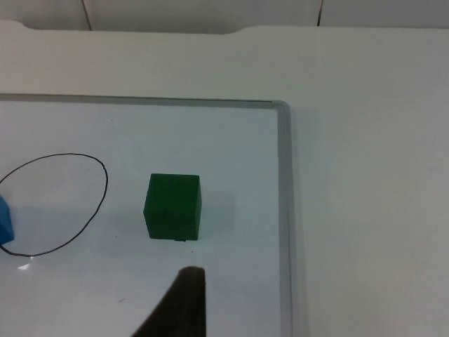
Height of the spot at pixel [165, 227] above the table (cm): 2.7
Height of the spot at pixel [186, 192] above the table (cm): 5.3
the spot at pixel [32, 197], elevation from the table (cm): 0.0
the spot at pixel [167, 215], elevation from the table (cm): 4.7
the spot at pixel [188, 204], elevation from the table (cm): 5.1
